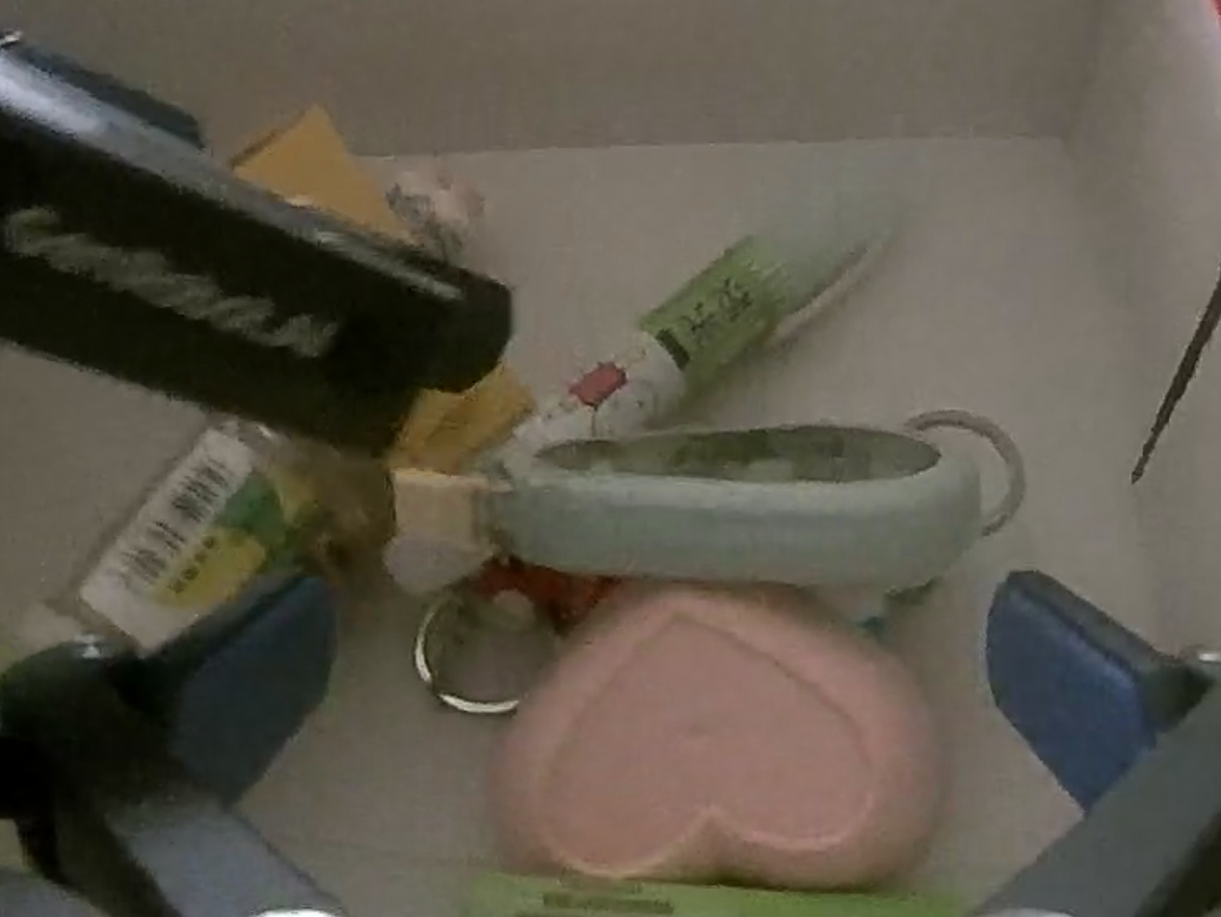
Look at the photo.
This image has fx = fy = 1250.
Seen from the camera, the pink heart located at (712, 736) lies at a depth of 17.9 centimeters.
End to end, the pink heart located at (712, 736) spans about 6.7 centimeters.
